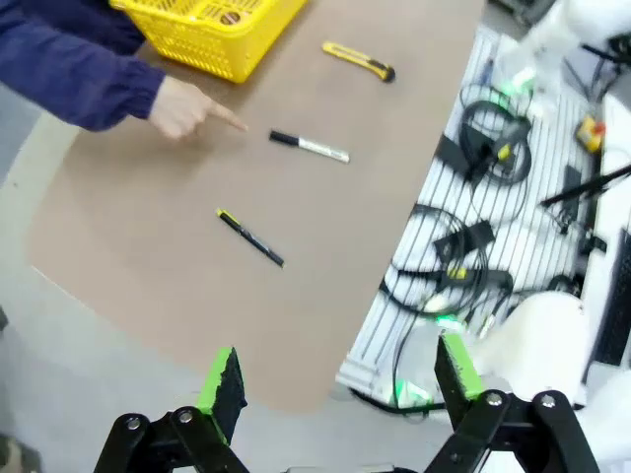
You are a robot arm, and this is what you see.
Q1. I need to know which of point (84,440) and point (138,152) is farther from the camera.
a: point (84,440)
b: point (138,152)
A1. a: point (84,440)

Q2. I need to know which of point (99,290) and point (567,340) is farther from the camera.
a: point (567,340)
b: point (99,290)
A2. b: point (99,290)

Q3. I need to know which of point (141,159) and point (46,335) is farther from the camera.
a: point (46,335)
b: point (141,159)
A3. a: point (46,335)

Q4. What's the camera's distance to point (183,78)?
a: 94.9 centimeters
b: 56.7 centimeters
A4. b: 56.7 centimeters

